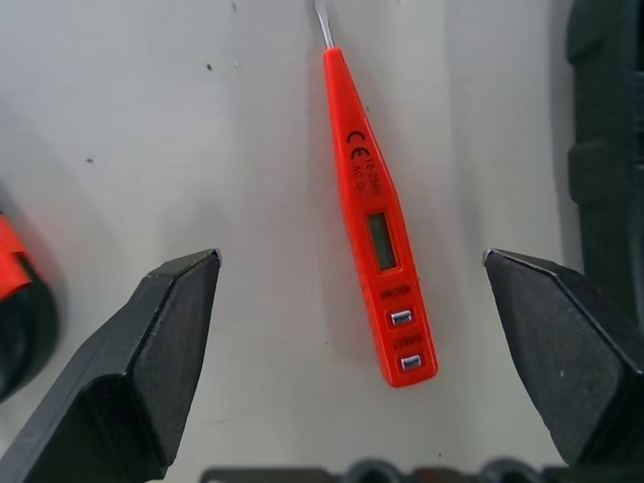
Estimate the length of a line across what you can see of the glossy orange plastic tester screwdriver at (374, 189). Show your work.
True span ≈ 1.6 cm
Edge pixels: (341, 197), (394, 185)
Span in pixels = √((394 - 341)² + (197 - 185)²) = 54 px
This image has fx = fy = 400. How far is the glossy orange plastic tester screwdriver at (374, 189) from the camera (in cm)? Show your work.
Distance = focal length × true span / span in pixels = 400 × 1.6 / 54 = 11.9 cm
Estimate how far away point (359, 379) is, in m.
0.127
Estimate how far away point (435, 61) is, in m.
0.120
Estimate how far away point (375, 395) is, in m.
0.128
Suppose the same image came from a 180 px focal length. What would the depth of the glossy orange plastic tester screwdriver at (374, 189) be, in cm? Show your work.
Distance = focal length × true span / span in pixels = 180 × 1.6 / 54 = 5.3 cm
